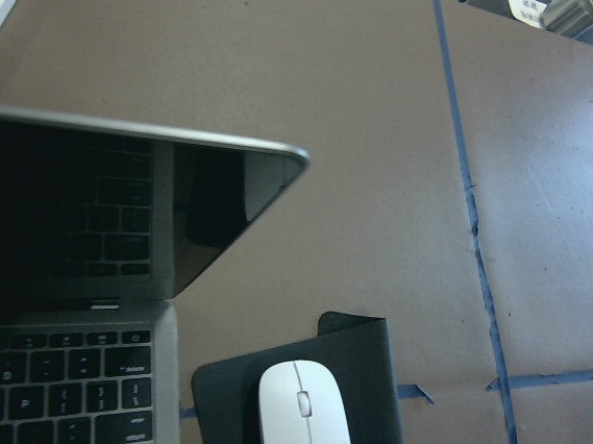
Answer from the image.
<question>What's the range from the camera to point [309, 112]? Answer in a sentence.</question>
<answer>Measured from the camera, point [309, 112] is 16.2 inches away.</answer>
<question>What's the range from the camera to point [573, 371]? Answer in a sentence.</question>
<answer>The z-distance from the camera to point [573, 371] is 17.5 inches.</answer>
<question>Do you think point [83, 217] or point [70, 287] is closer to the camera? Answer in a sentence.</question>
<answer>Between point [83, 217] and point [70, 287], the one more in the foreground is point [83, 217].</answer>
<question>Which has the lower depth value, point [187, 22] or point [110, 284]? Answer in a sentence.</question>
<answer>Comparing point [187, 22] and point [110, 284], the smaller distance from the camera belongs to point [110, 284].</answer>
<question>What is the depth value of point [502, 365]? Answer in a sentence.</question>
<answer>Seen from the camera, point [502, 365] lies at a depth of 16.2 inches.</answer>
